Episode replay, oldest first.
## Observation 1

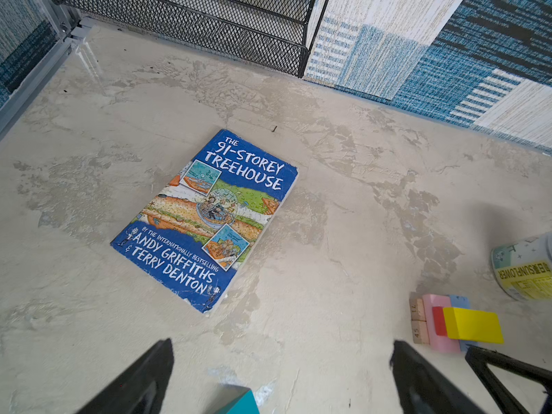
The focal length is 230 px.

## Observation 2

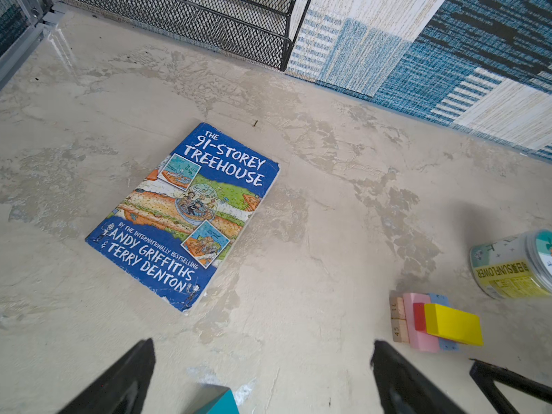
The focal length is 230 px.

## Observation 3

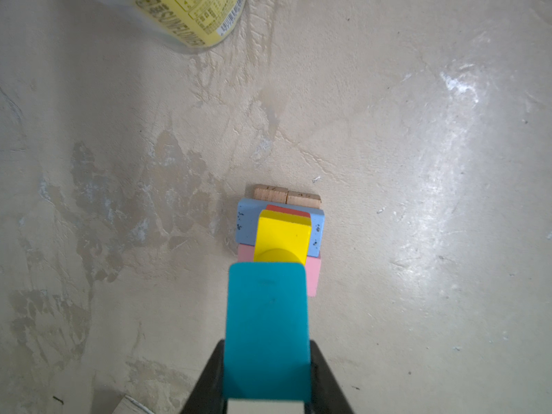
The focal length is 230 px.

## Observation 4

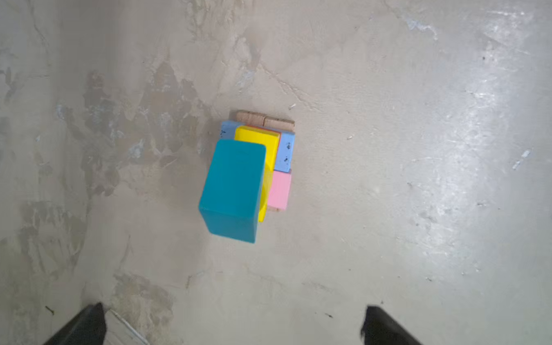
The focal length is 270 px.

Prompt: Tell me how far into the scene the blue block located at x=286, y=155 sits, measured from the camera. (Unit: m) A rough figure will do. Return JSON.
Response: {"result_m": 0.22}

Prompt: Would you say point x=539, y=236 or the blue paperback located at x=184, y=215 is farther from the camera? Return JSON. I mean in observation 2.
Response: {"result": "point x=539, y=236"}

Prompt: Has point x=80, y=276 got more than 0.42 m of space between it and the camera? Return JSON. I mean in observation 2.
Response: {"result": false}

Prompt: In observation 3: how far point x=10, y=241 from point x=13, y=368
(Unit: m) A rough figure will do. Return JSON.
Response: {"result_m": 0.17}

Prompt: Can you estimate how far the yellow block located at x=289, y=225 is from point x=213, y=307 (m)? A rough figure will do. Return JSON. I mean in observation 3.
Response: {"result_m": 0.14}

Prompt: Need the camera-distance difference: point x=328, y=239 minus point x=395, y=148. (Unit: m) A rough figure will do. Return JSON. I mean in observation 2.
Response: {"result_m": -0.12}

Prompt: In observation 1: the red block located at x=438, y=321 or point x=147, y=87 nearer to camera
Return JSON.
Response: {"result": "red block located at x=438, y=321"}

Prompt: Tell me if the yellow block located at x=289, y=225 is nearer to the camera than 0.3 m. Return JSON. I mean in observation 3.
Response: {"result": true}

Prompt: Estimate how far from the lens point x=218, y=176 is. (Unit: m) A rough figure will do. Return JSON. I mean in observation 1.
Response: {"result_m": 0.30}

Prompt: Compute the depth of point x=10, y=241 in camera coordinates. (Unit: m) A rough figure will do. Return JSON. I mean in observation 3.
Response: {"result_m": 0.23}

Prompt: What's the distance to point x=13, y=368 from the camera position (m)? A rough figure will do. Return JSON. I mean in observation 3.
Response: {"result_m": 0.28}

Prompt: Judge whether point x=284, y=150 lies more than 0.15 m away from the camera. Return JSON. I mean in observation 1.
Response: {"result": true}

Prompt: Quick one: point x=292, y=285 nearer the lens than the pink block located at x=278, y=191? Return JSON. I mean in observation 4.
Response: {"result": false}

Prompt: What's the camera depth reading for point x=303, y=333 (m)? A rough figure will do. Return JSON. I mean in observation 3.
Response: {"result_m": 0.08}

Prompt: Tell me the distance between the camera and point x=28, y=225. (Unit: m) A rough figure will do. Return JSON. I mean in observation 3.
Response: {"result_m": 0.22}

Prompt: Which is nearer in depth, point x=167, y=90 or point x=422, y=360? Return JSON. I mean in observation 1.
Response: {"result": "point x=422, y=360"}

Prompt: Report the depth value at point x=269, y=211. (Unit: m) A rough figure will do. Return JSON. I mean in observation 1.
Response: {"result_m": 0.29}

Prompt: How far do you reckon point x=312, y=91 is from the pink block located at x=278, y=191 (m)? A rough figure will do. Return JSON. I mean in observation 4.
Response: {"result_m": 0.08}

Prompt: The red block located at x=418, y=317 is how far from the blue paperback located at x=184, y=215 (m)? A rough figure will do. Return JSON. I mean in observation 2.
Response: {"result_m": 0.30}

